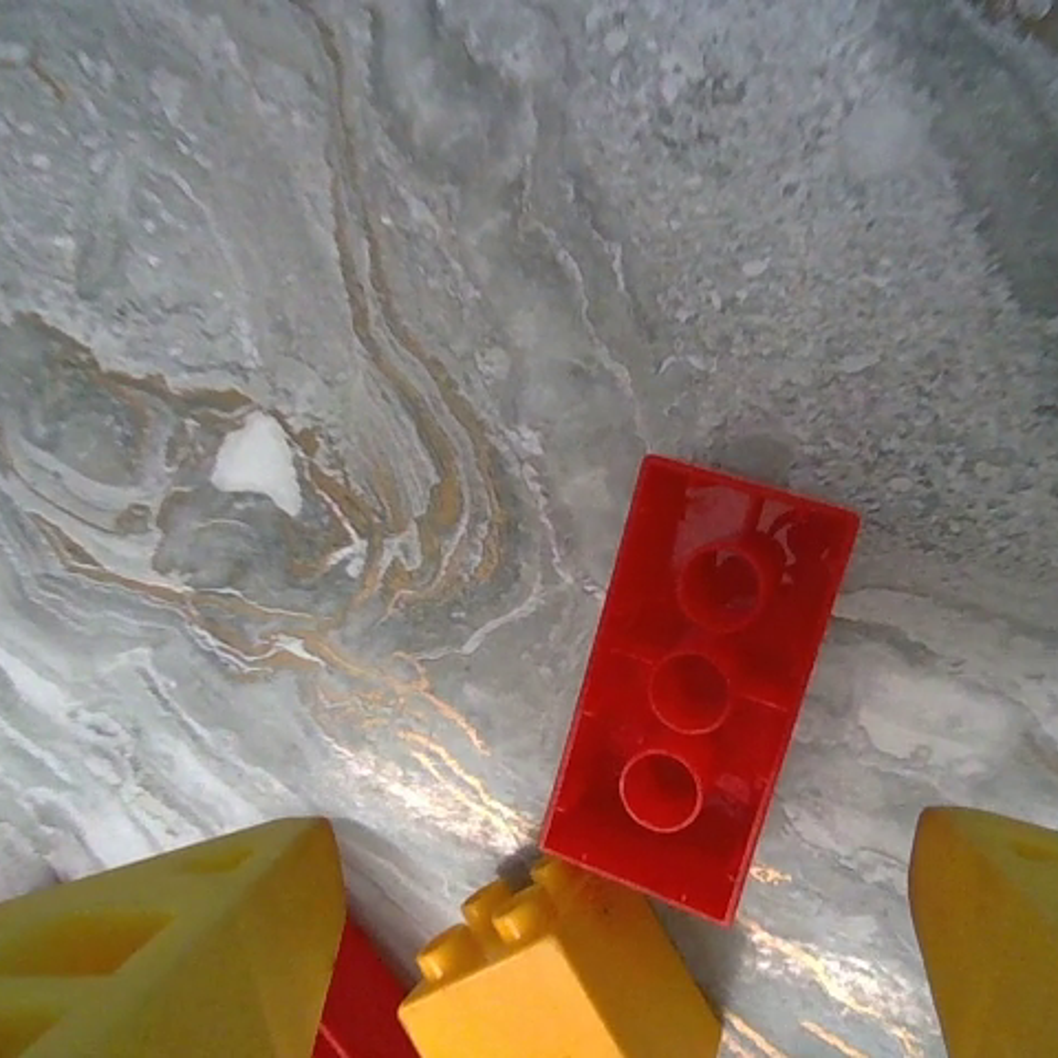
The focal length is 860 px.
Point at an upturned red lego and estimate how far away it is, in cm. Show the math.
Pixel: (699, 684)
Edge pixels: (632, 887), (754, 482)
Apparent span = sqrt((754 - 632)^2 + (887 - 482)^2) = 423 px
Actual span ≈ 6.4 cm
Depth = focal length * actual span / apparent span = 860 * 6.4 / 423 = 13.0 cm
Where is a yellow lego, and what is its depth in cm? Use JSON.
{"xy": [560, 981], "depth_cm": 12.5}
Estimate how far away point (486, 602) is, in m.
0.159
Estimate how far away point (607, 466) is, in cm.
15.0
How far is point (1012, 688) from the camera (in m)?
0.135
